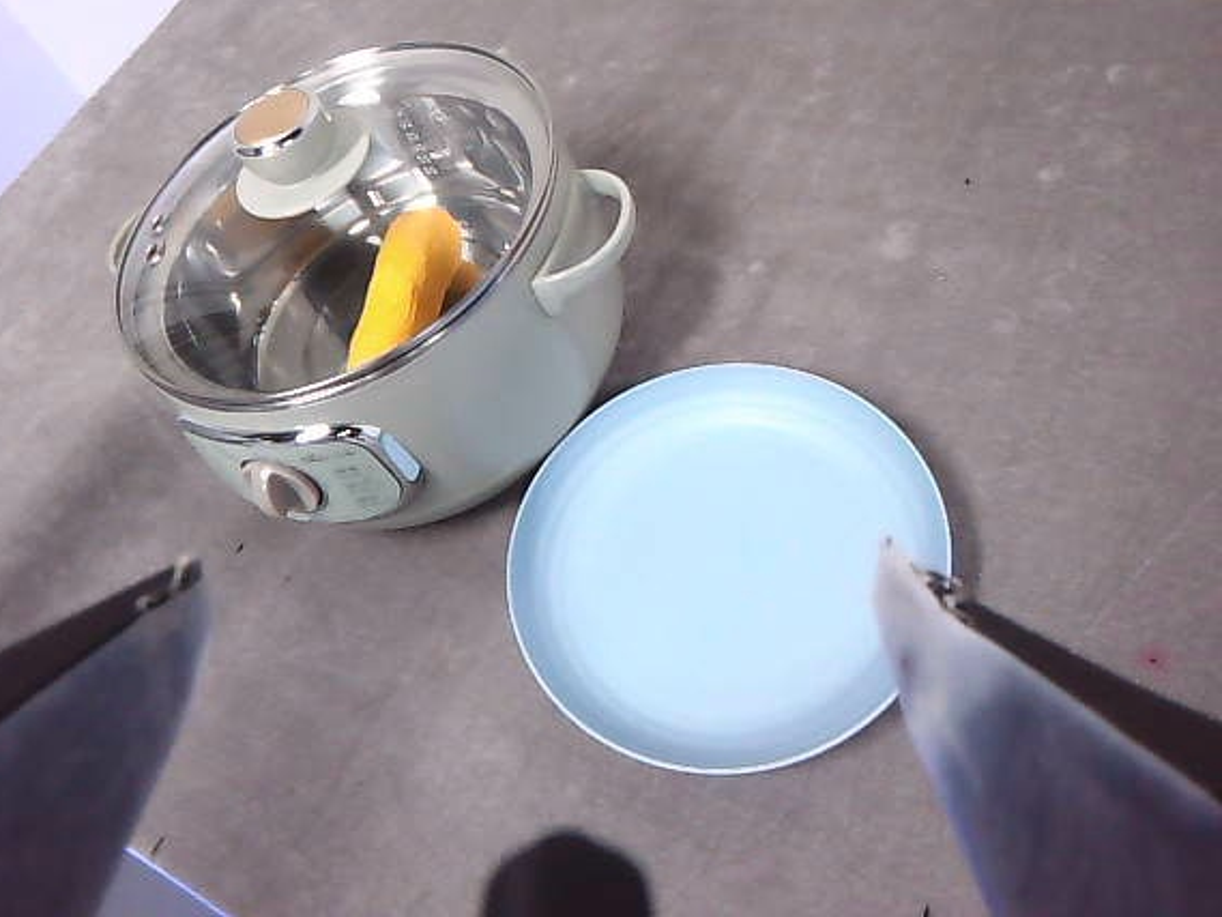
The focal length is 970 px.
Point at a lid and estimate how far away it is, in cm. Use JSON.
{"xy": [245, 267], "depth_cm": 54.7}
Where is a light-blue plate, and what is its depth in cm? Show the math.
Pixel: (699, 531)
Edges: (640, 760), (804, 374)
Size in the image = sqrt((804 - 640)^2 + (760 - 374)^2) = 419 px
Physical size: about 19.6 cm
Distance from the camera = focal length * physical size / size in the image = 970 * 19.6 / 419 = 45.4 cm
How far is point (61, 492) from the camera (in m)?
0.628
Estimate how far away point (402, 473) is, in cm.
44.8
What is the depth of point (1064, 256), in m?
0.489
